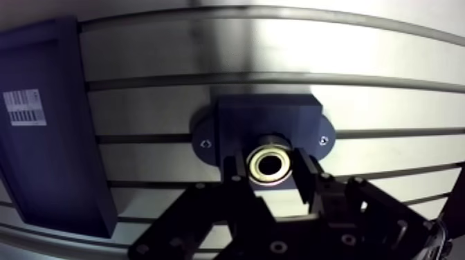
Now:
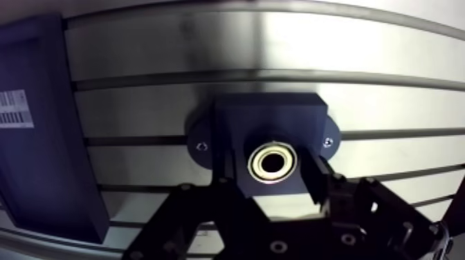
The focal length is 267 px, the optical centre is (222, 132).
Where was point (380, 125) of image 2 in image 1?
[376, 125]
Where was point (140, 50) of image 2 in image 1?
[150, 54]
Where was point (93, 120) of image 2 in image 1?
[105, 119]
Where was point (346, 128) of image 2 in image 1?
[341, 127]
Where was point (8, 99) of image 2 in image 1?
[21, 98]
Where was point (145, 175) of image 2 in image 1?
[153, 172]
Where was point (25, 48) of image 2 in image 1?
[40, 49]
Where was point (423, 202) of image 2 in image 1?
[416, 200]
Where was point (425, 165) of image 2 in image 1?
[420, 164]
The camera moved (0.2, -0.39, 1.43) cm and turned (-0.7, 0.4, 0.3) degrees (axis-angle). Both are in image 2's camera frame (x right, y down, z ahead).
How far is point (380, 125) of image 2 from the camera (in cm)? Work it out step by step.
In image 1: (376, 125)
Lens distortion: too large to triangulate
Depth: about 19.9 cm
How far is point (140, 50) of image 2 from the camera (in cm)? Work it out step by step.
In image 1: (150, 54)
Lens distortion: too large to triangulate
Depth: about 17.1 cm
